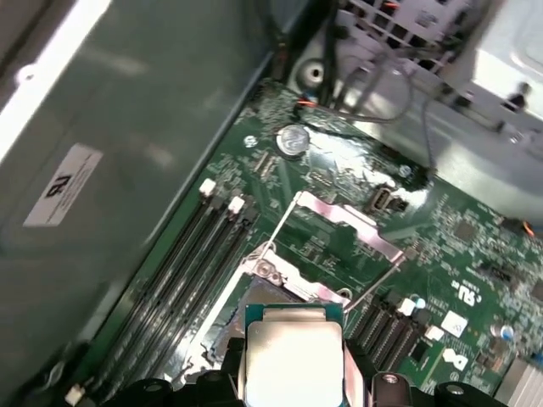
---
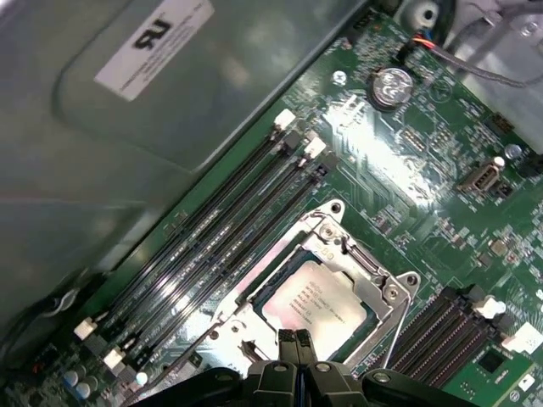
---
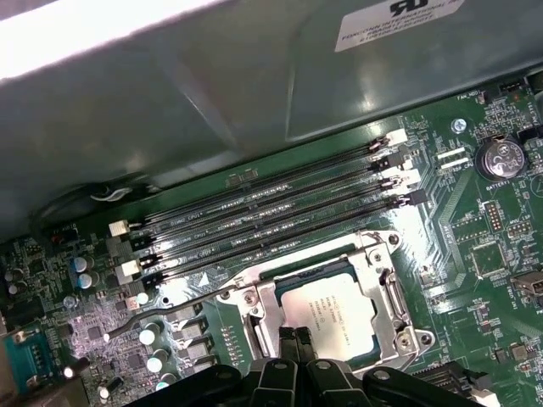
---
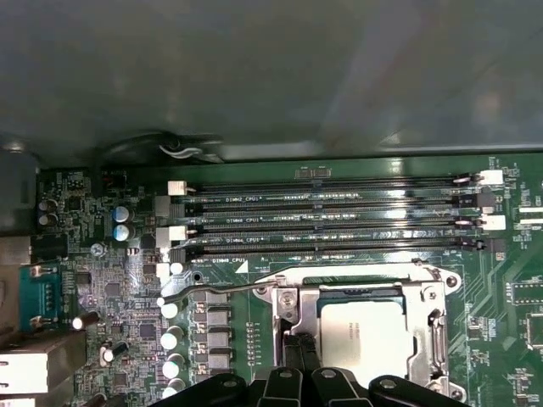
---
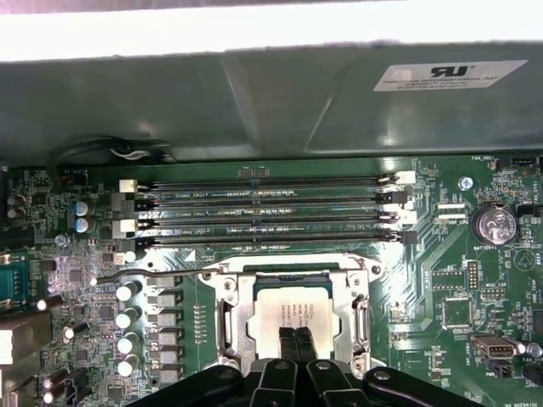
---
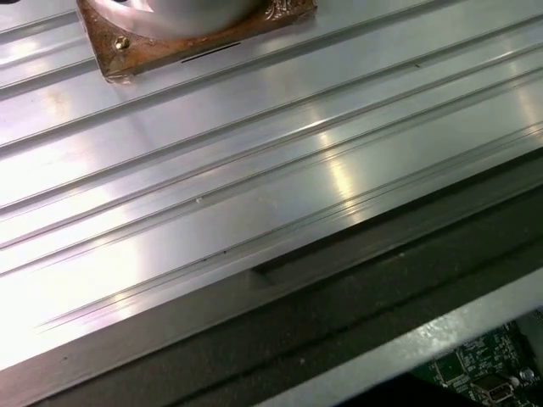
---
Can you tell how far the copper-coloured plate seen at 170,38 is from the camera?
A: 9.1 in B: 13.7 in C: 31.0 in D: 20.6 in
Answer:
A
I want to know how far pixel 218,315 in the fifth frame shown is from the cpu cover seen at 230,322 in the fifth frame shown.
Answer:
0.3 in
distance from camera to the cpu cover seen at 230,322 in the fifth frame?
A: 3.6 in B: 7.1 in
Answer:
B
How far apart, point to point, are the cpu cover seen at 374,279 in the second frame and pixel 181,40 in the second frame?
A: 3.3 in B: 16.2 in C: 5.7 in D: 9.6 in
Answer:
C
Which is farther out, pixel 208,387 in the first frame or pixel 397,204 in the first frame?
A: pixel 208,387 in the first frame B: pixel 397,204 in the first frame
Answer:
B
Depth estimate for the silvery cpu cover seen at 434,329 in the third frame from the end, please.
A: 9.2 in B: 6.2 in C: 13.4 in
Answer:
B
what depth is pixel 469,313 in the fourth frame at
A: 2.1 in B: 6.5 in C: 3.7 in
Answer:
B
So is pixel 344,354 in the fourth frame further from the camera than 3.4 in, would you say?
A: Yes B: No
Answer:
A
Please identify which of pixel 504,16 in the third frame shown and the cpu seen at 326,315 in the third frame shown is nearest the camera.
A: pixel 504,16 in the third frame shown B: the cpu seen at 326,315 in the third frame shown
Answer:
A
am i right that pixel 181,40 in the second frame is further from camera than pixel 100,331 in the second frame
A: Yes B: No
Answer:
B
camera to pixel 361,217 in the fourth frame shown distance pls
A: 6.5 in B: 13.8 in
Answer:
A
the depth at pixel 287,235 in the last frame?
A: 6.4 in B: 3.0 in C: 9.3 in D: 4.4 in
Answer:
C
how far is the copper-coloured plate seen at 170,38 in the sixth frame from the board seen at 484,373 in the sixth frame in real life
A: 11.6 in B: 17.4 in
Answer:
A
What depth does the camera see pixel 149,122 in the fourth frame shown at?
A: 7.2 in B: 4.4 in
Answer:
B
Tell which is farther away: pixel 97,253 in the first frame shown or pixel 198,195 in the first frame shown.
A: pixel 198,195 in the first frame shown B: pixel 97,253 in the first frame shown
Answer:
A
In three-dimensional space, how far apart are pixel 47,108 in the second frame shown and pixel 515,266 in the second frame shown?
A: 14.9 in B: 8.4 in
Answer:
B
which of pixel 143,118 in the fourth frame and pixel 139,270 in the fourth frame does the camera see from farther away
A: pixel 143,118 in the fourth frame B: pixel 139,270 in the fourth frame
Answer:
B
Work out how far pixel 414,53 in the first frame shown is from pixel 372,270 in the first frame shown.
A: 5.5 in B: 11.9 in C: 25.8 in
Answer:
A
